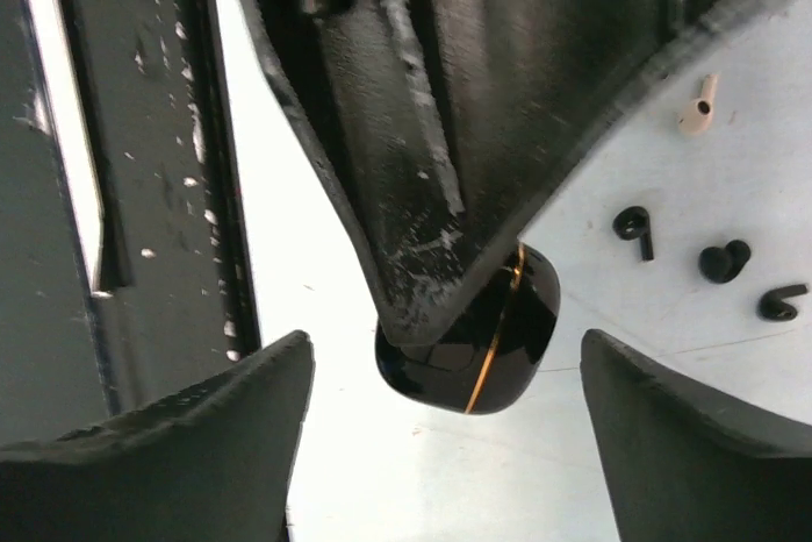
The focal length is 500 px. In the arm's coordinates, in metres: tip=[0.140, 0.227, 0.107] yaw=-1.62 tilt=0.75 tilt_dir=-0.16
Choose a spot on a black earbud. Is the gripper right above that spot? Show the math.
Black earbud: pixel (724, 261)
Spot straight below the gripper: (444, 339)
Gap right in the picture ≈ 0.151 m
Gap up in the picture ≈ 0.009 m
Picture right, in the arm's axes = (cos(yaw), sin(yaw)) = (cos(-1.62), sin(-1.62)) = (-0.049, -0.999)
Picture up, in the arm's axes = (-sin(yaw), cos(yaw)) = (0.999, -0.049)
Move = gap right × picture right + gap up × picture up = 0.151 × (-0.049, -0.999) + 0.009 × (0.999, -0.049) = (0.002, -0.151) m
Target = tip + move = (0.140, 0.227) + (0.002, -0.151) = (0.142, 0.076) m
Distance to move = √(0.002² + (-0.151)²) = 0.151 m
Lined up (within 0.02 m)? 0.151 ≥ 0.02, so no
